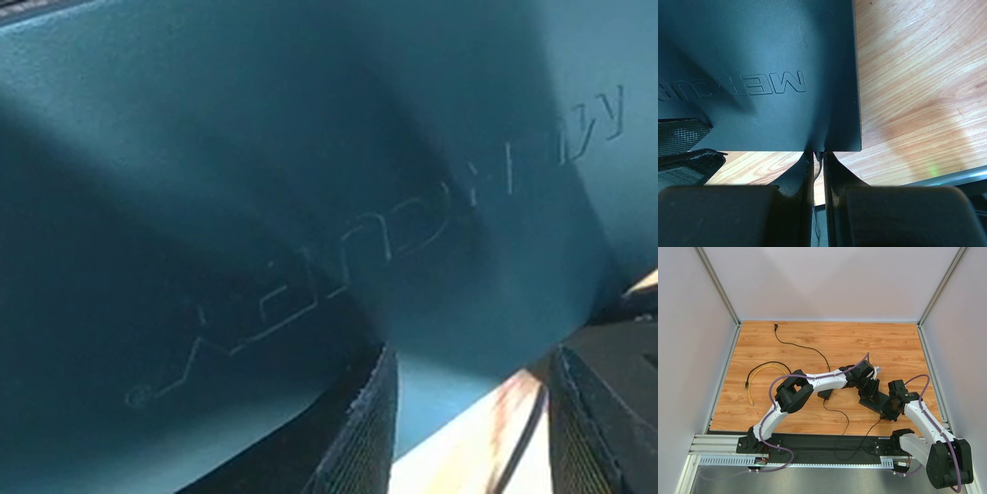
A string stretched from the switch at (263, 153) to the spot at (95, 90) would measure 1.0 in.
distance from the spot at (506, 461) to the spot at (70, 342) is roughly 6.2 in
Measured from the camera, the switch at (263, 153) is 4.7 in away.
